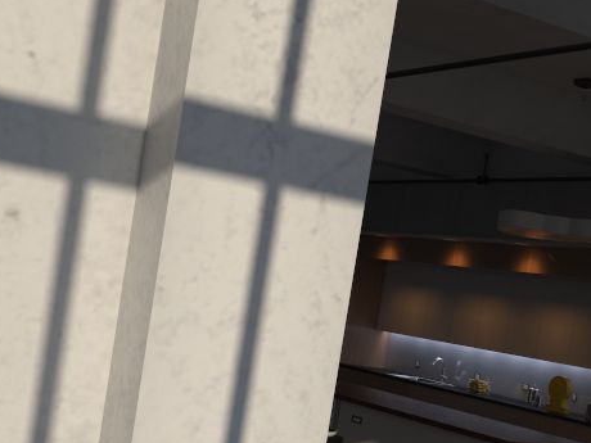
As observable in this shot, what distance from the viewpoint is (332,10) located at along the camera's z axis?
210 centimetres

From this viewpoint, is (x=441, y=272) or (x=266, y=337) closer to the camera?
(x=266, y=337)

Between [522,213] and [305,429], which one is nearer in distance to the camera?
[305,429]

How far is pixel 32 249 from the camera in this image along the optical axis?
195cm

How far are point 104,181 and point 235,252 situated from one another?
0.87 feet

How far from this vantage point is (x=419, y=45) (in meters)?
9.46

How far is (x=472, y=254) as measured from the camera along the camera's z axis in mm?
12906

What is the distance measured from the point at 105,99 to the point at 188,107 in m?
0.17

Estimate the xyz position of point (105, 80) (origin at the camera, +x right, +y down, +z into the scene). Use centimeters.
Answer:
(-33, -25, 201)

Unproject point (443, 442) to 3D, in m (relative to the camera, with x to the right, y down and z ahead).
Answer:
(1.26, 1.87, 9.59)

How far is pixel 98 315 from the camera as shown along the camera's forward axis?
6.61 feet

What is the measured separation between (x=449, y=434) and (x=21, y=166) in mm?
8043

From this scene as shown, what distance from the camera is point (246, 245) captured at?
2019mm

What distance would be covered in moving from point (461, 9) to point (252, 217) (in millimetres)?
4514

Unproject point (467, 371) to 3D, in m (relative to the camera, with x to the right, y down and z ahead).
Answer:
(2.07, 1.82, 13.77)

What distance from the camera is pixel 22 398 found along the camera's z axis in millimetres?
1942

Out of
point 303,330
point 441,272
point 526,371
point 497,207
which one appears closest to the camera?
point 303,330

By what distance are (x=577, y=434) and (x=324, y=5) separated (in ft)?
32.1

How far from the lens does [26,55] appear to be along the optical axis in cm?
194

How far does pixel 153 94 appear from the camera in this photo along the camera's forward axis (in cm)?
205

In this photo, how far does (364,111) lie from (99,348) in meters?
0.65

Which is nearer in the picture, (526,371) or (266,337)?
(266,337)

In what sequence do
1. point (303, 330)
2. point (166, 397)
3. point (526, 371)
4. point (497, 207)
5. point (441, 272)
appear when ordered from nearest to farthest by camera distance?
point (166, 397), point (303, 330), point (497, 207), point (526, 371), point (441, 272)
